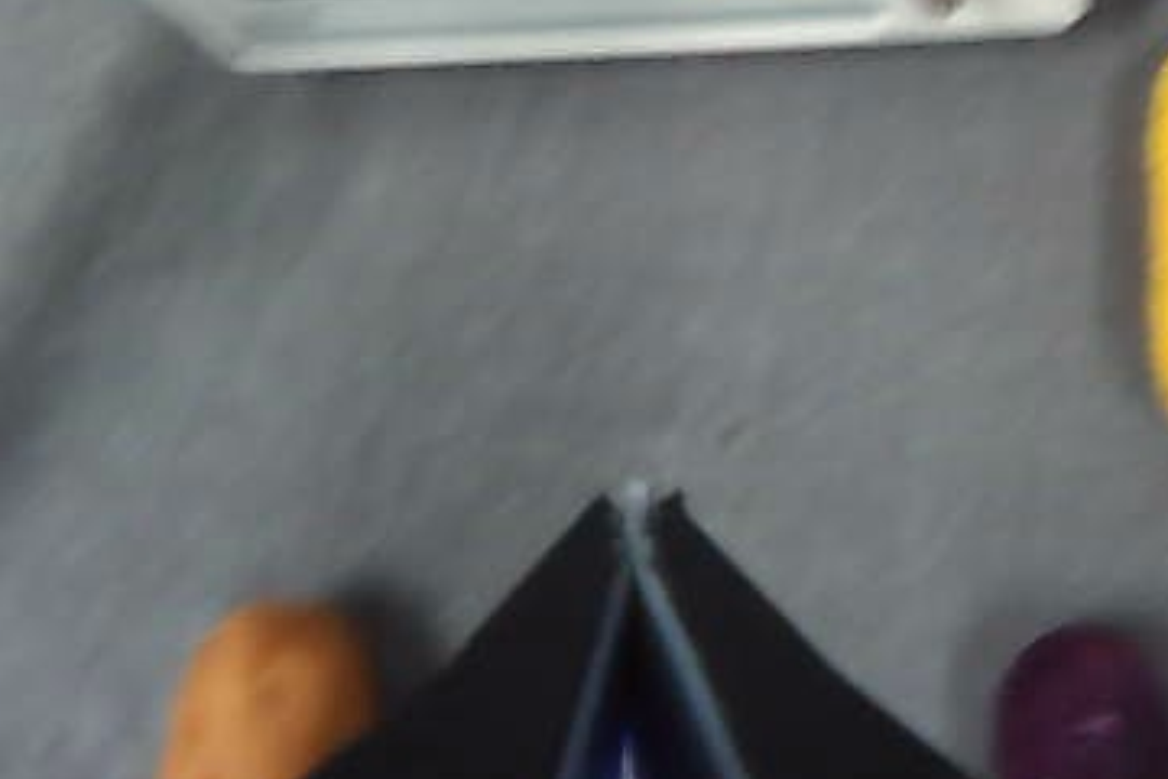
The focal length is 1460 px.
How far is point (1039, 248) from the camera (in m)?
0.452
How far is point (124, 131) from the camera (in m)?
0.688
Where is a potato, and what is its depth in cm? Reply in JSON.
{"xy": [267, 699], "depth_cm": 43.3}
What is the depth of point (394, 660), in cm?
48.2
